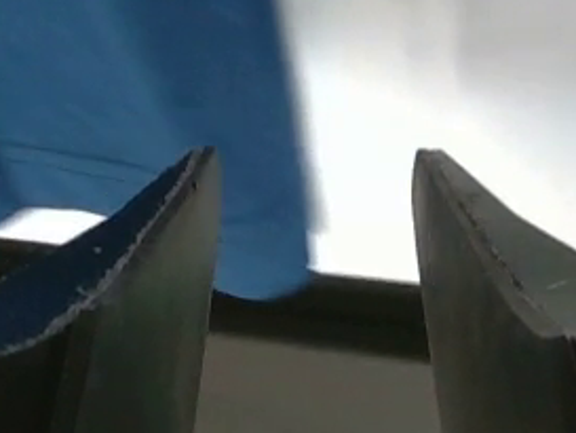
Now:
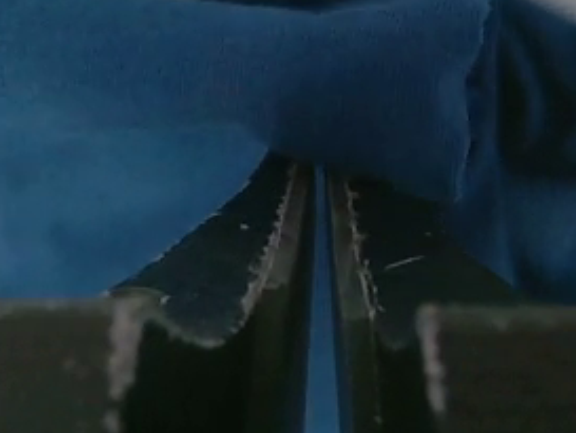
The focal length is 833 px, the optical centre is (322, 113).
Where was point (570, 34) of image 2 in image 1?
out of view
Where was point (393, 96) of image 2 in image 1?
out of view
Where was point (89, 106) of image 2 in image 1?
out of view
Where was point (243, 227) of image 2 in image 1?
on the gripper
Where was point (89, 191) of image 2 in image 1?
out of view
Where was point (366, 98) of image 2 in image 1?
out of view
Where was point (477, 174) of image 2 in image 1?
out of view
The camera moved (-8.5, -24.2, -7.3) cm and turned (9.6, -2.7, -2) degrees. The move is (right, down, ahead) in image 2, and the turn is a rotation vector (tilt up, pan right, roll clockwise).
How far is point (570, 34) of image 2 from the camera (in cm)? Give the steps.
In image 1: out of view, so can't triangulate
Estimated depth ~ 13.6 cm
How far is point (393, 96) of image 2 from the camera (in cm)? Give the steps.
In image 1: out of view, so can't triangulate
Estimated depth ~ 14.2 cm
